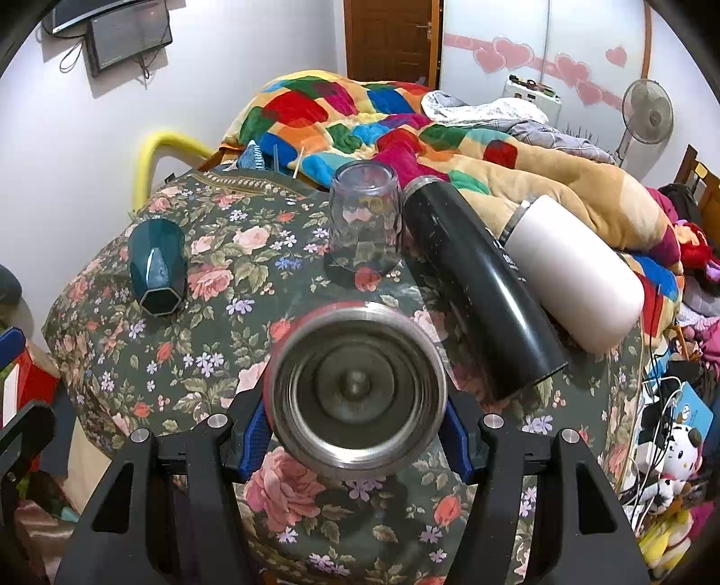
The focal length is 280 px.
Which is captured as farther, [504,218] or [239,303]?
[504,218]

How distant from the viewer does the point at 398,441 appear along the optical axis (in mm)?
87

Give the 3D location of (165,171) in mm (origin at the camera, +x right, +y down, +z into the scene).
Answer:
(-931, -634, 1063)

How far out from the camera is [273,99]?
613mm

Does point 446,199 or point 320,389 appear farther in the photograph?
point 446,199

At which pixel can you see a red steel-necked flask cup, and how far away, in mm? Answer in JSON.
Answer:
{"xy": [358, 392], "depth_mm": 93}

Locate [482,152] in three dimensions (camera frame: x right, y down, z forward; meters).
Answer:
(0.322, -0.355, 0.561)

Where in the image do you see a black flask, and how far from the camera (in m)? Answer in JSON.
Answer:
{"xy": [482, 288], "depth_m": 0.175}

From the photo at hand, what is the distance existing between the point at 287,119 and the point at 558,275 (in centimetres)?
66.9

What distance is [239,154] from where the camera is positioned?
2.296 ft

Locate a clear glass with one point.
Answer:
[365, 225]

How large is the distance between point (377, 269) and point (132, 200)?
131.2 cm

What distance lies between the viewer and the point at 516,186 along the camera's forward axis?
18.42 inches

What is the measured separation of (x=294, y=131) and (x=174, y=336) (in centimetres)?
54.3

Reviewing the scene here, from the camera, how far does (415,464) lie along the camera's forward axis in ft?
0.536

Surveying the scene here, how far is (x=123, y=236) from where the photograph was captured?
0.394m

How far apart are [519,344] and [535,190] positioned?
47.0 cm

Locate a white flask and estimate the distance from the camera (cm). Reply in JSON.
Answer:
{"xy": [576, 275], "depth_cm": 16.2}

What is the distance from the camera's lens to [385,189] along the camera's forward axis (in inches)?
8.08

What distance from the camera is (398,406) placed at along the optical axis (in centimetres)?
9.2
